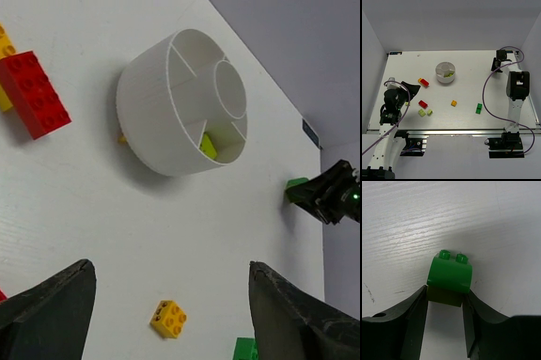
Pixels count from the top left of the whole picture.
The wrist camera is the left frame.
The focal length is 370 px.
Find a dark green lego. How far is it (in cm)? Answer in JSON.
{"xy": [296, 181], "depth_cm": 75.3}
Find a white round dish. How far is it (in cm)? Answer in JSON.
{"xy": [157, 113], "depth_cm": 35.6}
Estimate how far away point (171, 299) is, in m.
0.447
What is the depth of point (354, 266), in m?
0.878
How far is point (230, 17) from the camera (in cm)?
63.9
